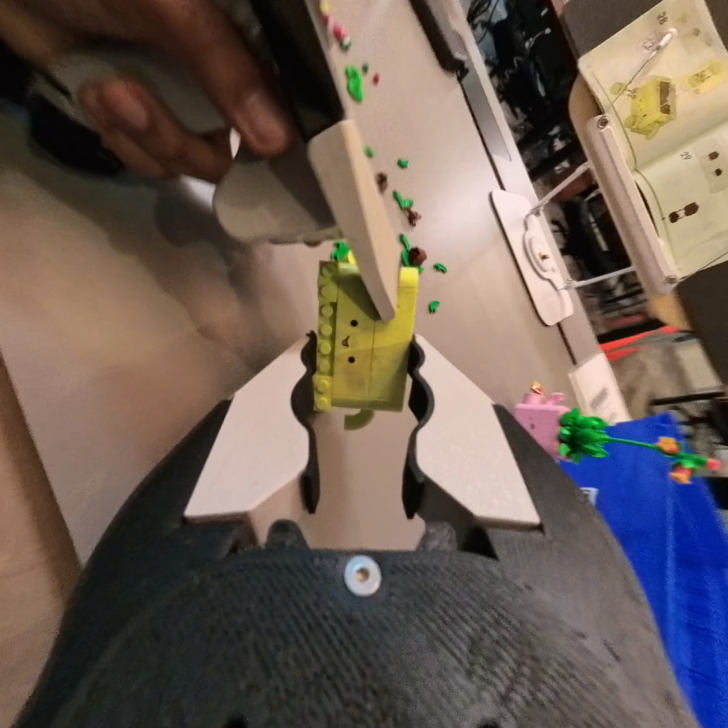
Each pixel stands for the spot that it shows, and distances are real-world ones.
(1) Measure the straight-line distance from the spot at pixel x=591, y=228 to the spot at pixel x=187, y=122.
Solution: 2.258 m
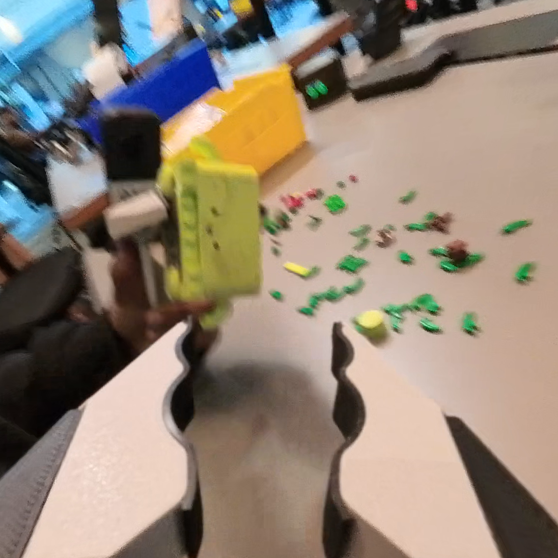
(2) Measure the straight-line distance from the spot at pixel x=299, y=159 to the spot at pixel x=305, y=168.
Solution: 0.043 m
